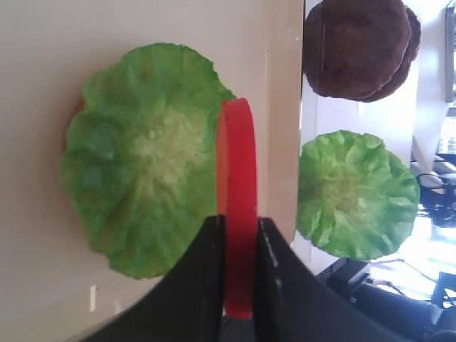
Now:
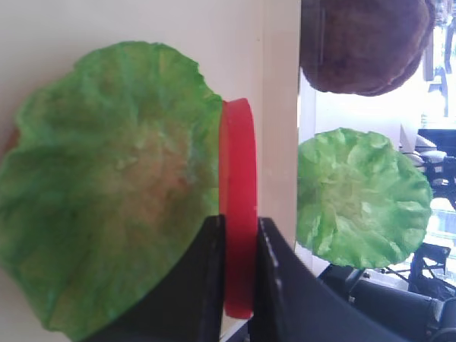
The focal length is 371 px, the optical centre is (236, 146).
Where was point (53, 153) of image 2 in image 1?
[105, 119]
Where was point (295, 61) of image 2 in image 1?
[297, 70]
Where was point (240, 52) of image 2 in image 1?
[251, 59]
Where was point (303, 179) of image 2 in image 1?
[306, 176]
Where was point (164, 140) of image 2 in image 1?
[185, 120]
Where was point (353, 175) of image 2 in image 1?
[351, 173]
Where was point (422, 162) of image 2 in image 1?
[442, 183]
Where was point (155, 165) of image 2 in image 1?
[177, 139]
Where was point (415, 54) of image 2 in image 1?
[400, 63]
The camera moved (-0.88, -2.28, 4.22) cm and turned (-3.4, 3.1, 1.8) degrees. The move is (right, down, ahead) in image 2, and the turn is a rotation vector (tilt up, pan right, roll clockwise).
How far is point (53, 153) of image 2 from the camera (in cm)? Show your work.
Match in image 1: (105, 119)
Lens distortion: small
With the camera's turn undone = (105, 119) rotated by (3.4, -3.1, -1.8) degrees = (80, 101)
Shift in y = 101 - 153 = -52 px
Pixels from centre = 101 - 146 = -45 px
Depth = (focal length * move down - pixels from centre * move ahead) / shift = (371 * (-2.28) - (-45) * 4.22) / (-52) = (-845.88 - (-189.9)) / (-52) = -655.98 / (-52) = 12.6 cm
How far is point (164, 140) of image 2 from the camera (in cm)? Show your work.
Match in image 1: (185, 120)
Lens distortion: small
With the camera's turn undone = (185, 120) rotated by (3.4, -3.1, -1.8) degrees = (163, 99)
Shift in y = 99 - 140 = -41 px
Pixels from centre = 99 - 146 = -47 px
Depth = (focal length * move down - pixels from centre * move ahead) / shift = (371 * (-2.28) - (-47) * 4.22) / (-41) = (-845.88 - (-198.34)) / (-41) = -647.54 / (-41) = 15.8 cm
